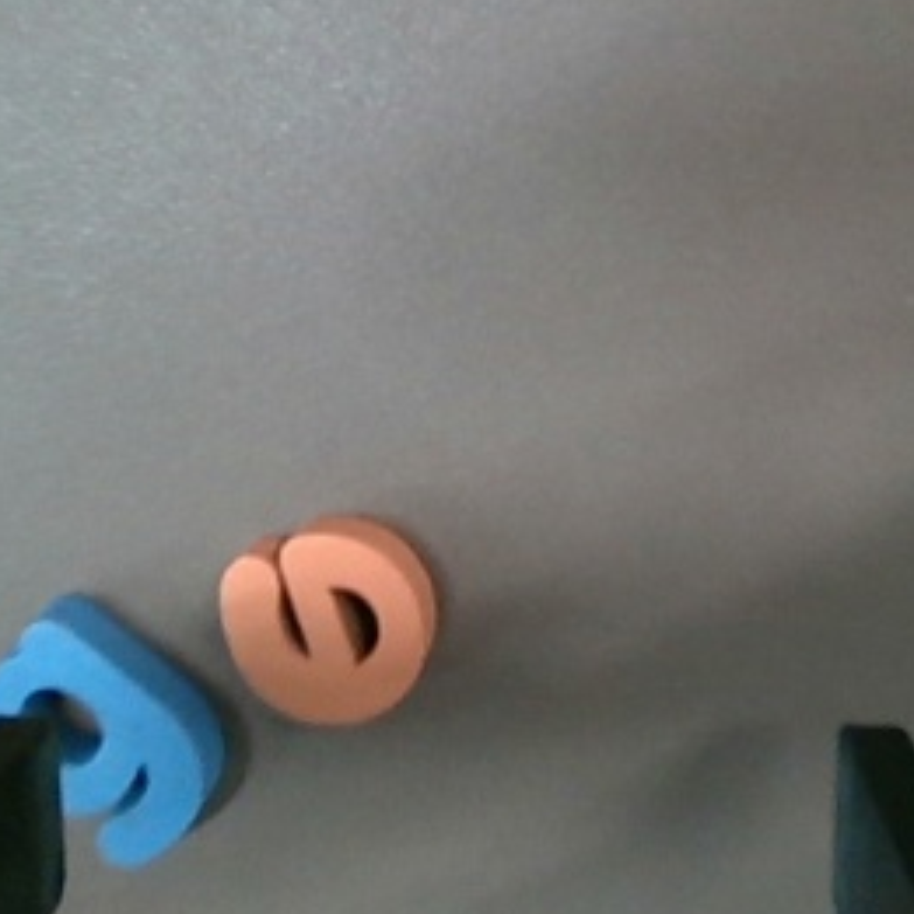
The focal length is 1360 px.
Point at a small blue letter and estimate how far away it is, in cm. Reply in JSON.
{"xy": [117, 733], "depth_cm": 17.5}
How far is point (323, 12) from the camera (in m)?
0.17
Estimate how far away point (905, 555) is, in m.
0.17
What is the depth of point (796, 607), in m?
0.17
